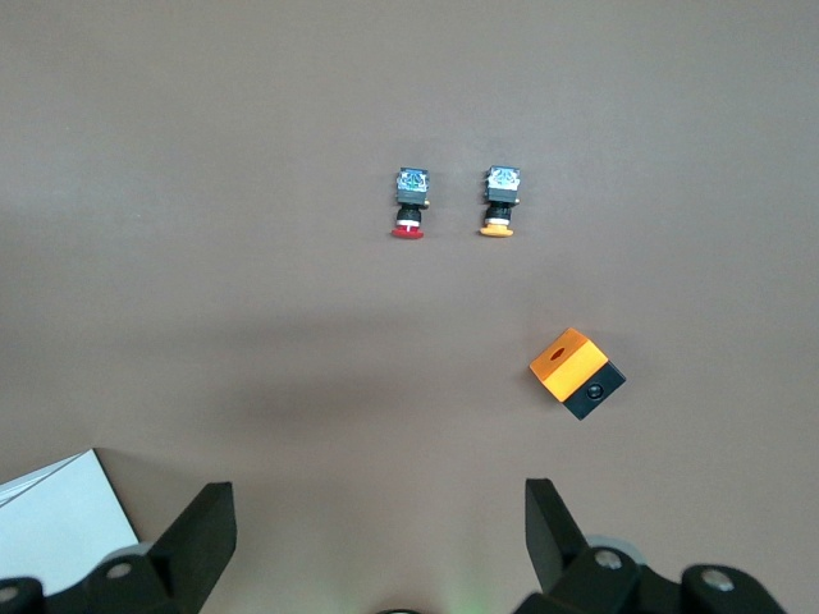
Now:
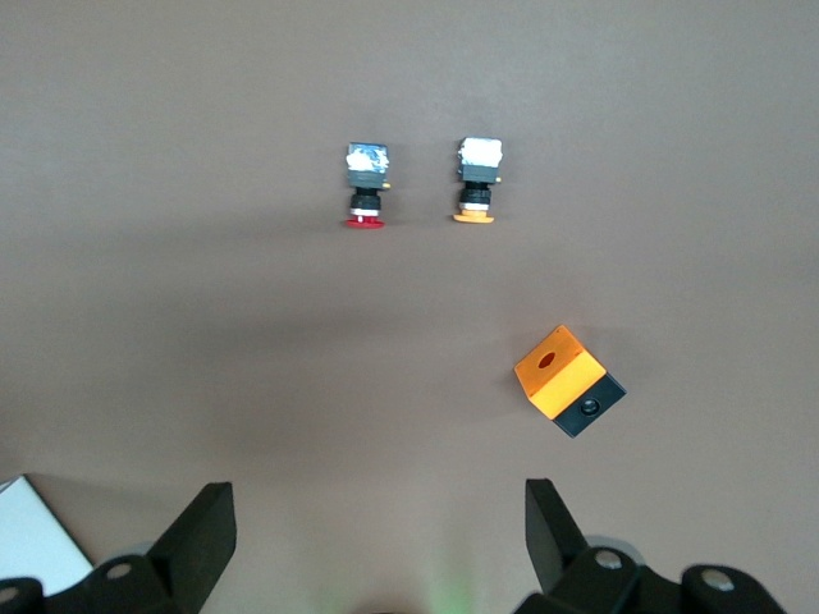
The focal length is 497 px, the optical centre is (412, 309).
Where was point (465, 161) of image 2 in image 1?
[490, 185]
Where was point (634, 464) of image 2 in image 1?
[637, 463]
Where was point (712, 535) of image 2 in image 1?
[715, 540]
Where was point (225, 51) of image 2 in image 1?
[308, 98]
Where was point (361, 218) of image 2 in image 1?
[405, 227]
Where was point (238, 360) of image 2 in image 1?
[291, 349]
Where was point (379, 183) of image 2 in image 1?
[421, 200]
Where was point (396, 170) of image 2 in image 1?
[434, 192]
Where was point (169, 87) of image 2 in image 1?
[261, 123]
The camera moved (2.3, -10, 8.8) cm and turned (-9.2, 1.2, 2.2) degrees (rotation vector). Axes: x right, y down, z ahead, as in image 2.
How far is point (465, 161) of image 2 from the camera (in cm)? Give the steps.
In image 1: (490, 185)
Lens distortion: small
With the camera's turn undone = (490, 185) rotated by (9.2, -1.2, -2.2) degrees = (477, 94)
Parallax in y = 94 - 161 = -67 px
Pixels from centre = 94 - 309 = -215 px
Depth = (focal length × move down - pixels from centre × move ahead) / parallax = (497 × (-10) - (-215) × 8.8) / (-67) = (-4970 - (-1892)) / (-67) = -3078 / (-67) = 45.9 cm
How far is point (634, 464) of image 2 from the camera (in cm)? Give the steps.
In image 1: (637, 463)
Lens distortion: small
With the camera's turn undone = (637, 463) rotated by (9.2, -1.2, -2.2) degrees = (621, 370)
Parallax in y = 370 - 464 = -94 px
Pixels from centre = 370 - 309 = 61 px
Depth = (focal length × move down - pixels from centre × move ahead) / parallax = (497 × (-10) - 61 × 8.8) / (-94) = (-4970 - 536.8) / (-94) = -5506.8 / (-94) = 58.6 cm
